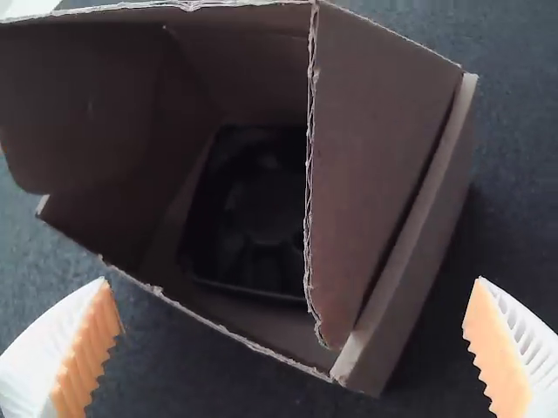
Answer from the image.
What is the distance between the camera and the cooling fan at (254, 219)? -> Somewhere near 26.4 centimeters.
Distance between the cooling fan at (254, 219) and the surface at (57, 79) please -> 13.2 centimeters
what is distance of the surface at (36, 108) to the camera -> Depth: 18.6 centimeters.
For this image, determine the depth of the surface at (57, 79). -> Looks like 19.2 centimeters.
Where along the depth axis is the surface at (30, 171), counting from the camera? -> I'd estimate 19.5 centimeters.
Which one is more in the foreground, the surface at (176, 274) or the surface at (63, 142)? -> It's the surface at (63, 142).
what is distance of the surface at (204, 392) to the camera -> The camera is 24.0 centimeters from the surface at (204, 392).
